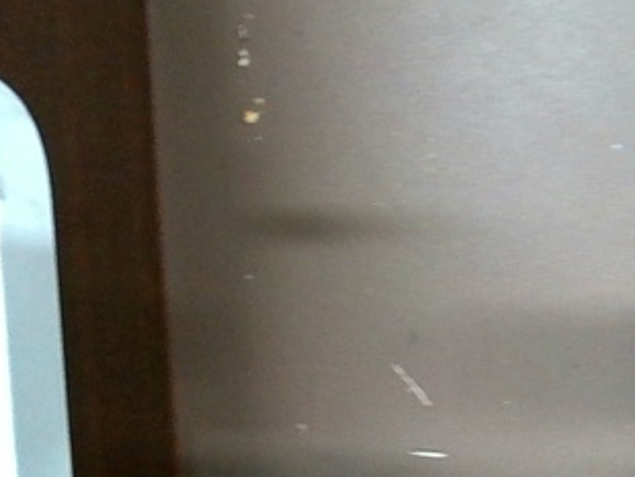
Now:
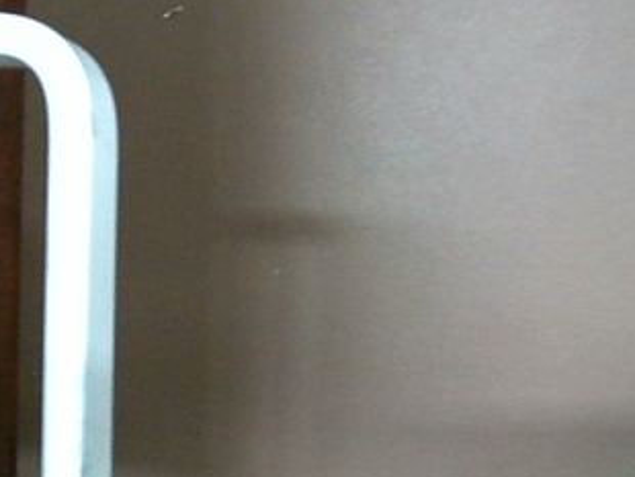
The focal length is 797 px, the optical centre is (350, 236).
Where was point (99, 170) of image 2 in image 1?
moved
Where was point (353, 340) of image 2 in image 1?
out of view
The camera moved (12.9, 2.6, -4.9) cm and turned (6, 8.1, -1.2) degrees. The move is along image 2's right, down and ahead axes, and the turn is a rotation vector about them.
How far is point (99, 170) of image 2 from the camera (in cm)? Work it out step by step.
Match in image 1: it moved, so can't triangulate
Depth ~ 13.5 cm
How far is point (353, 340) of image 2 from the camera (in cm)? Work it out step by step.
Match in image 1: out of view, so can't triangulate
Depth ~ 26.8 cm
